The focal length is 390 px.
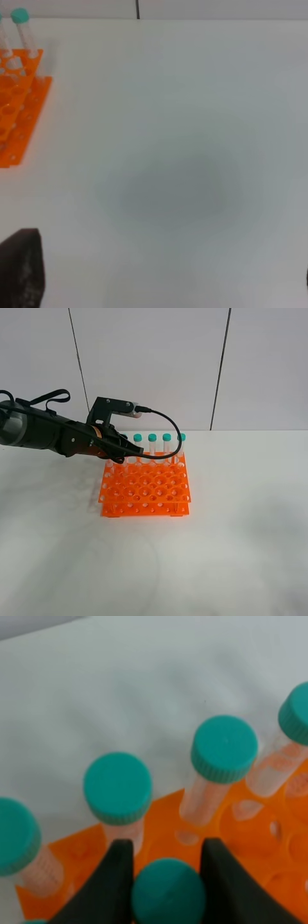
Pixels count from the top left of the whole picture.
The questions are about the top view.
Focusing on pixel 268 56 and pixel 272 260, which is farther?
pixel 268 56

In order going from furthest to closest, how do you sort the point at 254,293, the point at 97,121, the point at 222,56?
the point at 222,56 > the point at 97,121 > the point at 254,293

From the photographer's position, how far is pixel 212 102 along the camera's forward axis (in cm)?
54.9

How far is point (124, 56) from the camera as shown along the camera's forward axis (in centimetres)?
62.6

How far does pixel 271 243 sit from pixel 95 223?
7.39 inches

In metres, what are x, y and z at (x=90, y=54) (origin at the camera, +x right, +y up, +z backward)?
(-0.102, 0.159, -0.632)

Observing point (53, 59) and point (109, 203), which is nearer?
point (109, 203)

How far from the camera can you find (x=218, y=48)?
63.6 centimetres

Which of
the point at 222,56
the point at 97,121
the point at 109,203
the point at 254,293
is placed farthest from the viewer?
the point at 222,56

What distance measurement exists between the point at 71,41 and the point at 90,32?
0.125 ft

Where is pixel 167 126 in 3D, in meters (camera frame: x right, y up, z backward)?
(0.018, 0.037, -0.521)

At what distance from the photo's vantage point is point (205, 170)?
47.0 centimetres

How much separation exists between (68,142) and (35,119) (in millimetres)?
62

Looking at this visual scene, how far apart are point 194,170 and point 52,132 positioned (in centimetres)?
19.5

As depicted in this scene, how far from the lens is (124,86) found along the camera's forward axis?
1.896ft

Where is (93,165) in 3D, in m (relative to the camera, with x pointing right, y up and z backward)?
(-0.074, -0.015, -0.480)

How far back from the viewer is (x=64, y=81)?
58.8 cm

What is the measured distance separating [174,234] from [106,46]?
36.5 centimetres

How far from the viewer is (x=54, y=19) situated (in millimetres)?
707

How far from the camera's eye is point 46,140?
51.0 centimetres

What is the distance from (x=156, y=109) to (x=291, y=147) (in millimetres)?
186

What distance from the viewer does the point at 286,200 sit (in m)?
0.44

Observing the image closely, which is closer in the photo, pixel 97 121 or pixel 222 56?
pixel 97 121
